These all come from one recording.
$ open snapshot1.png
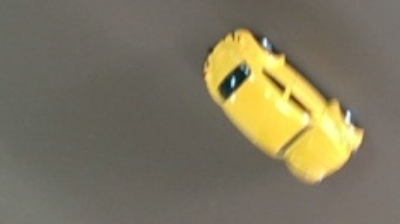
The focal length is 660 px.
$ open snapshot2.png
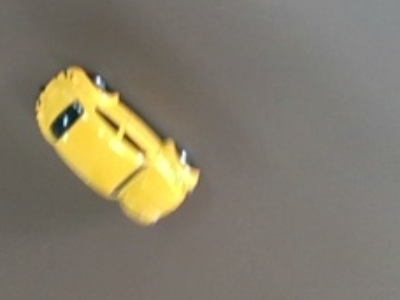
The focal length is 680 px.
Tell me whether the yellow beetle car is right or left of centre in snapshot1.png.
right
